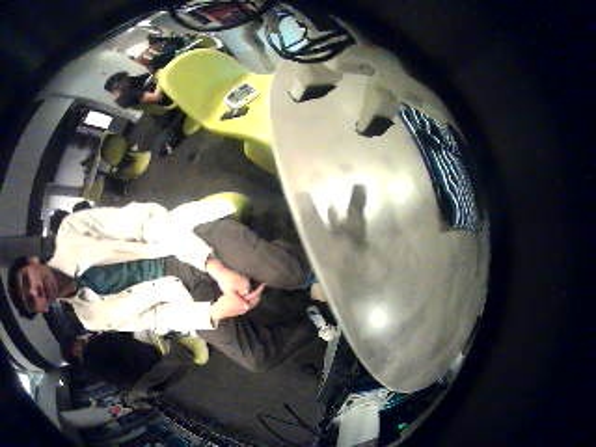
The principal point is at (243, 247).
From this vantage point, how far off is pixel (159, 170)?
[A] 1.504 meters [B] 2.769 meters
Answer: A
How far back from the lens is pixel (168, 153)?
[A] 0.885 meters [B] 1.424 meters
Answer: B
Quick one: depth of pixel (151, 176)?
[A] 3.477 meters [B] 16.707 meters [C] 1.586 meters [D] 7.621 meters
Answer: C
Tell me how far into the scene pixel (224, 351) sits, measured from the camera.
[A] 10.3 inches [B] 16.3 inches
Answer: B
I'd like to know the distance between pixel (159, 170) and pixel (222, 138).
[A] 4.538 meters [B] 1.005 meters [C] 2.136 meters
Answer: B
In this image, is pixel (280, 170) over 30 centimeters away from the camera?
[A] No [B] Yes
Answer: A
